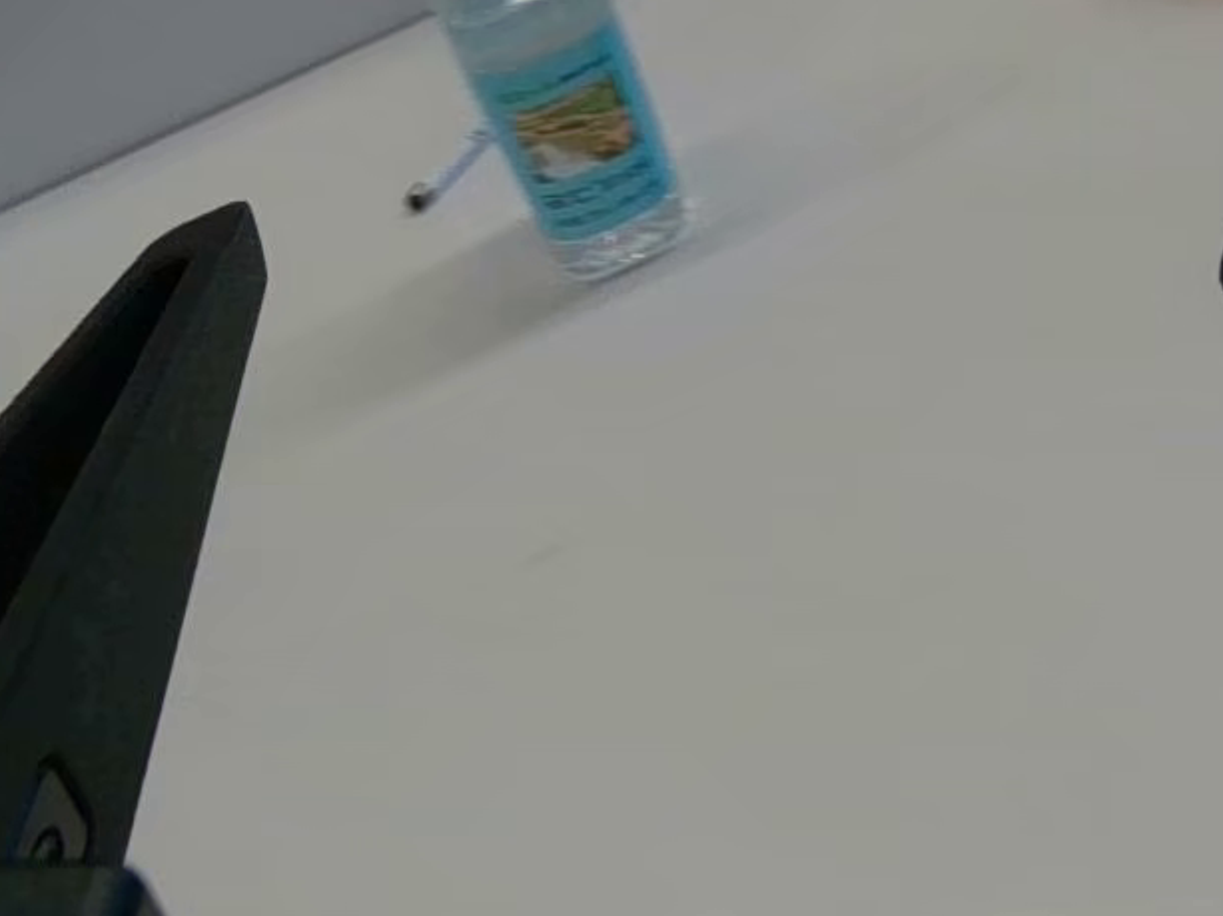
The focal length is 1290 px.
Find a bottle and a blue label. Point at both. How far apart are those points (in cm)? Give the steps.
Bottle: pixel (525, 10), depth: about 41.4 cm
Blue label: pixel (569, 110), depth: about 44.5 cm
Gap across the image: about 3.0 cm
Depth gap = 44.5 - 41.4 = 3.1 cm
Total distance = sqrt(gap across the image^2 + depth gap^2) = sqrt(3.0^2 + 3.1^2) = 4.3 cm
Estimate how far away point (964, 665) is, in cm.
36.1
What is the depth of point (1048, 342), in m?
0.42
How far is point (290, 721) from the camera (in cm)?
40.8
